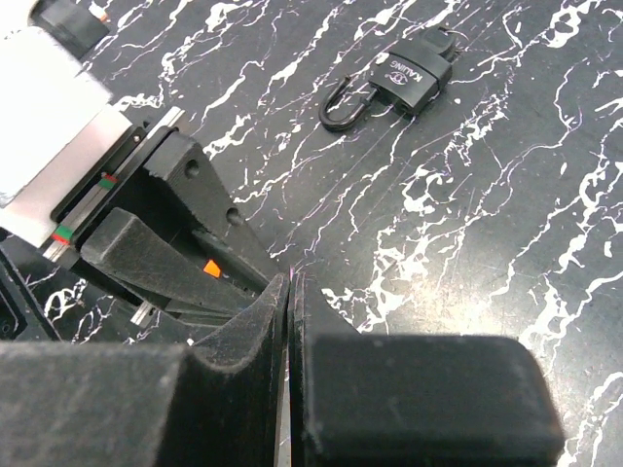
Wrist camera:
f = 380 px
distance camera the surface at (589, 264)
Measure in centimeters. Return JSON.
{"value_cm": 27.6}
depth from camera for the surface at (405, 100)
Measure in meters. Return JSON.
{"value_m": 0.319}
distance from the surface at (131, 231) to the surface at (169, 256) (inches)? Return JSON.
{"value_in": 0.8}
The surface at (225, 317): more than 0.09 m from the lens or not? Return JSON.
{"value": true}
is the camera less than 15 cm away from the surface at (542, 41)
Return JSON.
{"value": false}
